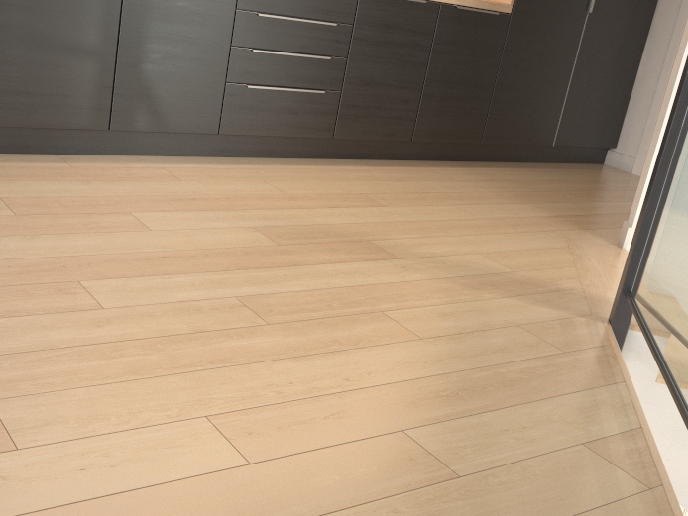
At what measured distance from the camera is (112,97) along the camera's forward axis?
3449mm

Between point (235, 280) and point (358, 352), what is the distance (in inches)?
19.3

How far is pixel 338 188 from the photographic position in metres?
3.74

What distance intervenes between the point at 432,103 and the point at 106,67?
175cm

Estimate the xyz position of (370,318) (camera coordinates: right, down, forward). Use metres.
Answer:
(0.07, 0.17, 2.43)

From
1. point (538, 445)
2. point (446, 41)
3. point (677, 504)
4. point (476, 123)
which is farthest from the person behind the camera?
point (476, 123)

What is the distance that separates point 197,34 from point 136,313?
5.72 ft

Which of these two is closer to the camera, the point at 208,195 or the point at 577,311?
the point at 577,311

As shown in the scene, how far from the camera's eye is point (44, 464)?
1.51 meters

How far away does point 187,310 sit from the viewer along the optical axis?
2248 mm

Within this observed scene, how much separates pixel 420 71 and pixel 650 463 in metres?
2.77

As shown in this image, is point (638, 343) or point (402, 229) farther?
point (402, 229)

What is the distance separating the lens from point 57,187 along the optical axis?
9.94 ft

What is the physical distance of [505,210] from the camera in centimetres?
391

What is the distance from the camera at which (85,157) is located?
347 cm

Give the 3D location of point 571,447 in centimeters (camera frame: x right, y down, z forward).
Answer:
(50, 41, 194)

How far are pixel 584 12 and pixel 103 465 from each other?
4145 mm

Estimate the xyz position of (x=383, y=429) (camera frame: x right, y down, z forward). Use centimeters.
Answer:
(8, 36, 186)

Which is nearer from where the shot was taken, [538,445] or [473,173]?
[538,445]

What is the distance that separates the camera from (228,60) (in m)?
3.69

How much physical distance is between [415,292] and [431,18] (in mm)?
2023

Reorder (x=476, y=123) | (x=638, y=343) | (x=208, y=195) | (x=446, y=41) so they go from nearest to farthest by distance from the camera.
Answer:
(x=638, y=343)
(x=208, y=195)
(x=446, y=41)
(x=476, y=123)

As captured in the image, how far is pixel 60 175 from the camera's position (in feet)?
10.4
